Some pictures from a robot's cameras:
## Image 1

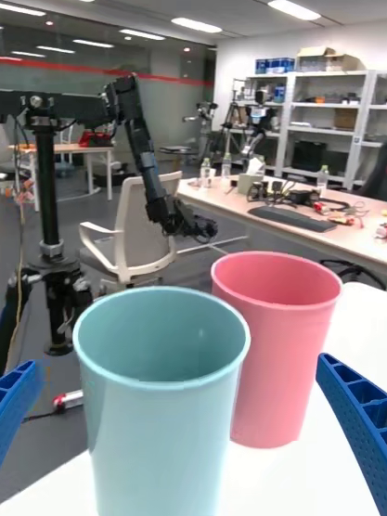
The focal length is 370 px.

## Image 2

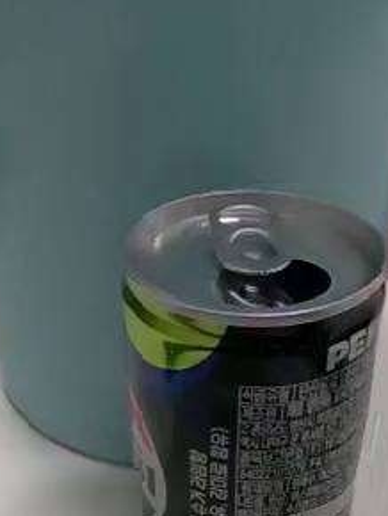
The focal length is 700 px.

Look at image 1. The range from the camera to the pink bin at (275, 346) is 0.41 metres.
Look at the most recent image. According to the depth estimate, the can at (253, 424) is 0.13 metres from the camera.
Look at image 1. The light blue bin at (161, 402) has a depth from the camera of 0.28 metres.
